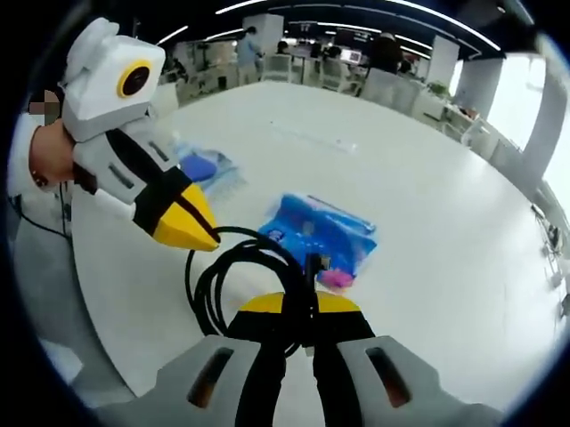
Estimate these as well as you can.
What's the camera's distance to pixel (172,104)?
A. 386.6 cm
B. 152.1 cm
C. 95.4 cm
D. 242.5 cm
B
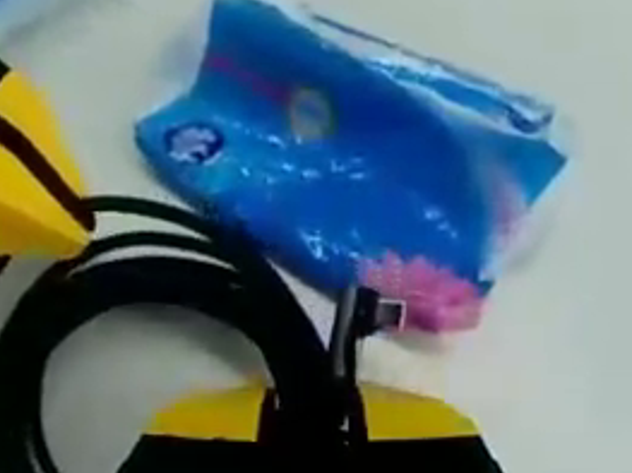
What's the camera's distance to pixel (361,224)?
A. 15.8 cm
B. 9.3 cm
A
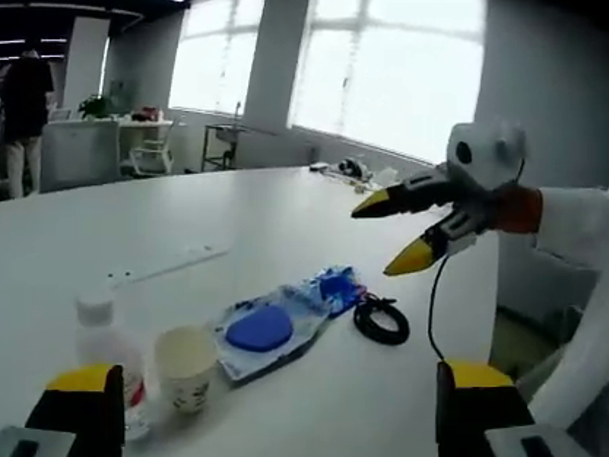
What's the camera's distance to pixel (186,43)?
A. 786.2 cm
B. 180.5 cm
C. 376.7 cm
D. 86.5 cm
C
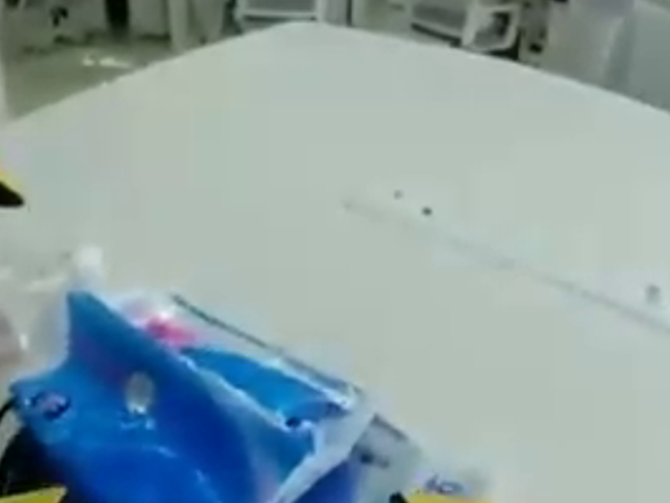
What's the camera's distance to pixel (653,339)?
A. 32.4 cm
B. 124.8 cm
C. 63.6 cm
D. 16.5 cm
A
